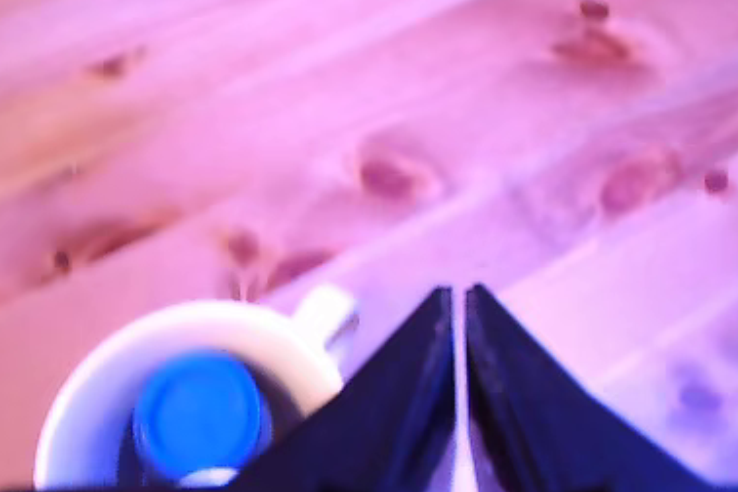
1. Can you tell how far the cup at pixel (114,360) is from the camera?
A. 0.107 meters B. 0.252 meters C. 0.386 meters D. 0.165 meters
B. 0.252 meters
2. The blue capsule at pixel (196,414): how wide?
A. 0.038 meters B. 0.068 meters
A. 0.038 meters
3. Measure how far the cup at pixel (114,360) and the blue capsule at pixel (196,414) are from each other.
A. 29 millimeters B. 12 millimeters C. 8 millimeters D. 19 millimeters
A. 29 millimeters
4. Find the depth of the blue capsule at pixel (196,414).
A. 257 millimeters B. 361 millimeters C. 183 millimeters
A. 257 millimeters
